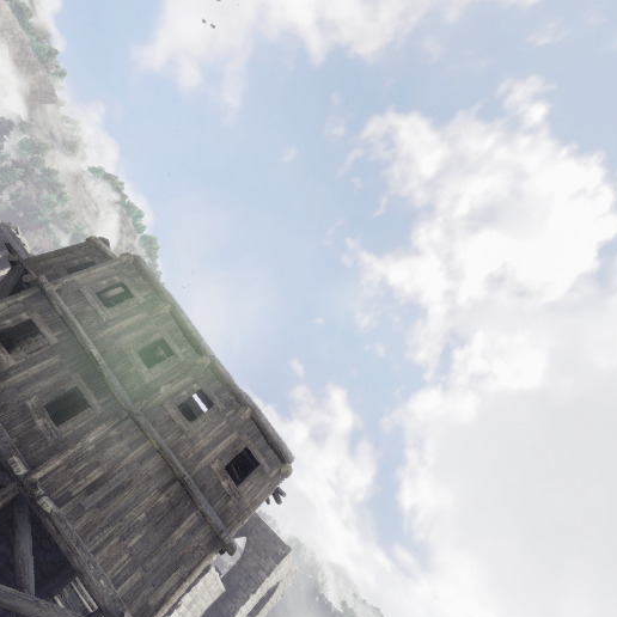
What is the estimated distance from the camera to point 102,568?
9448 millimetres

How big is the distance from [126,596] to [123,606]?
0.69 ft

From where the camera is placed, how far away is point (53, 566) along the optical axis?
1068 cm

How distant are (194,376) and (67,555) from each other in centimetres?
536

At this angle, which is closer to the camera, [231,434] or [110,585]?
[110,585]

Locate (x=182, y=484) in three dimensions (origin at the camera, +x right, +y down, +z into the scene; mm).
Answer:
(-3616, 5019, 10861)

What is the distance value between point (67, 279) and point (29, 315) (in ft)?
4.98

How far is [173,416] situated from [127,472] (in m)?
1.87

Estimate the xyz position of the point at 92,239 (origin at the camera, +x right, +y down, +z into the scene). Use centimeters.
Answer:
(-858, -270, 1504)

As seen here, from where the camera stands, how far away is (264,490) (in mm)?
11783

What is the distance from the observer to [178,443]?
1134 cm

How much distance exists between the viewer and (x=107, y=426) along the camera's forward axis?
10.7m

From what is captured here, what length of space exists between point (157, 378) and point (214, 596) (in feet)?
62.8

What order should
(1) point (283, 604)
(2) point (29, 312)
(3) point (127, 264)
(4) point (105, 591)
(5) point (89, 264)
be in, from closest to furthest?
(4) point (105, 591)
(2) point (29, 312)
(3) point (127, 264)
(5) point (89, 264)
(1) point (283, 604)

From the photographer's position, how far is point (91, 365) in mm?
11223

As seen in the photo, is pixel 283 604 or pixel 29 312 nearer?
pixel 29 312

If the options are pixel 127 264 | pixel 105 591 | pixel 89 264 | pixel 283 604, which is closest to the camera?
pixel 105 591

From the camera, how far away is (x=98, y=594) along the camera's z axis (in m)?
9.15

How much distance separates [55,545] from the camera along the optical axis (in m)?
10.9

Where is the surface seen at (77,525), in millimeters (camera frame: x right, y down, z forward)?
(-5817, 5437, 9545)

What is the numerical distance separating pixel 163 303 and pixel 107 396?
3419 millimetres

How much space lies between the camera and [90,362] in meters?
11.2

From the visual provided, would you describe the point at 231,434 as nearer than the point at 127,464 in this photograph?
No
